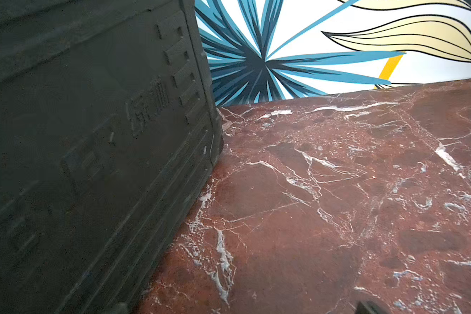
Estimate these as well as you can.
Input: The black case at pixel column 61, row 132 is to the right of the end effector, true?
Output: no
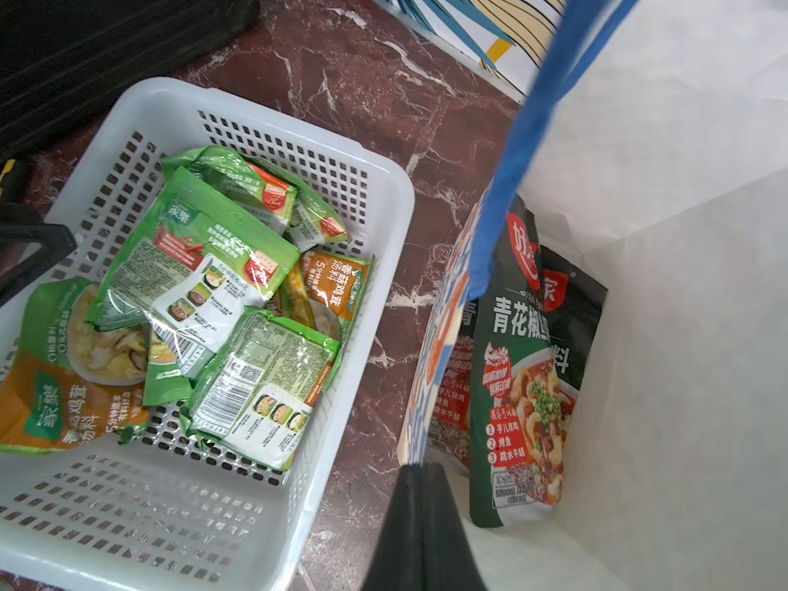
Input: The white basket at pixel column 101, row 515 is to the right of the end effector, true?
Output: no
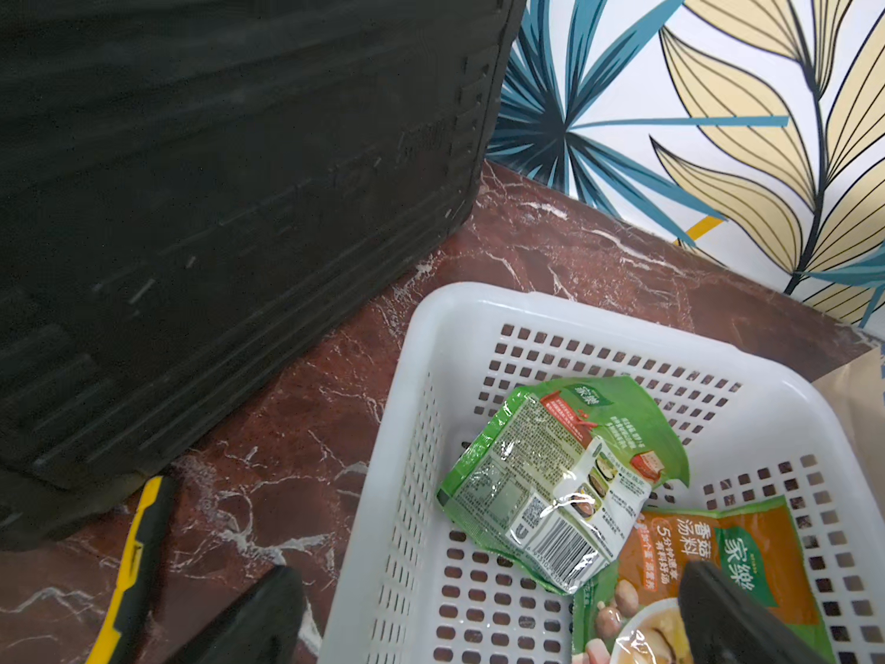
Input: The black case at pixel column 193, row 171 is to the right of the end effector, true?
Output: no
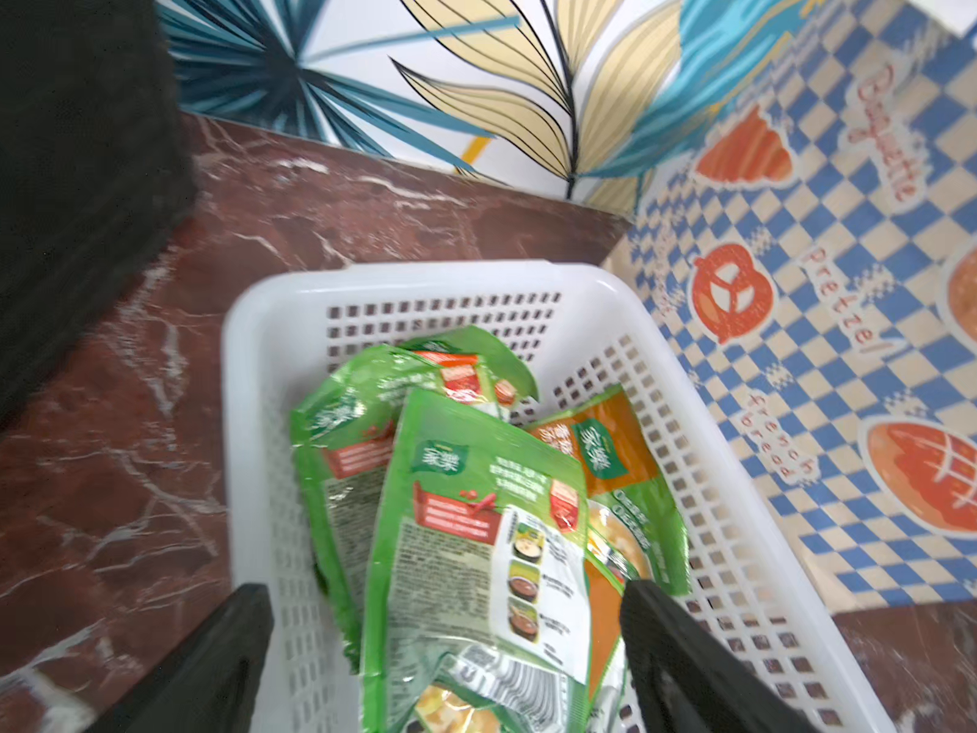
Input: The green packet at pixel column 480, row 617 is to the right of the end effector, true?
Output: yes
